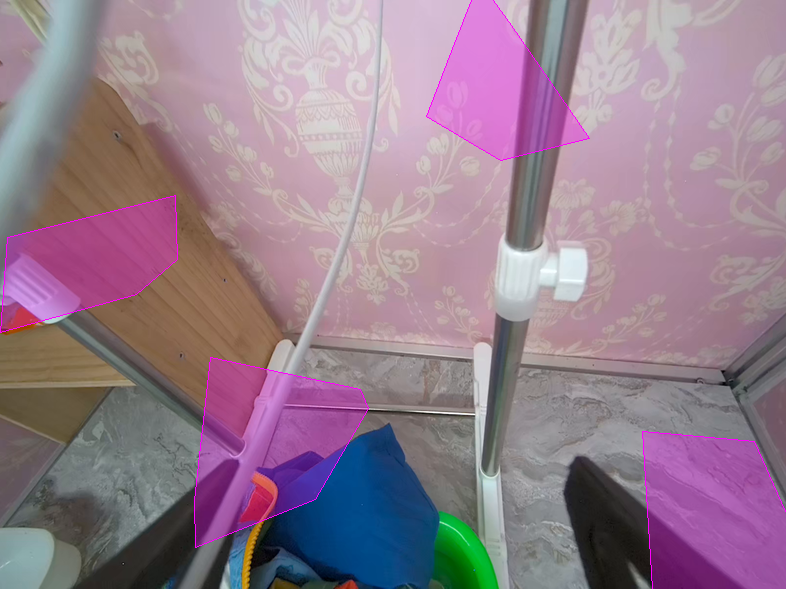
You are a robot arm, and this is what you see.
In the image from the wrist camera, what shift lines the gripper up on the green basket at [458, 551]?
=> right: 2.5 in, then down: 12.3 in
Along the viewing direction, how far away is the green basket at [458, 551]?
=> 14.2 in
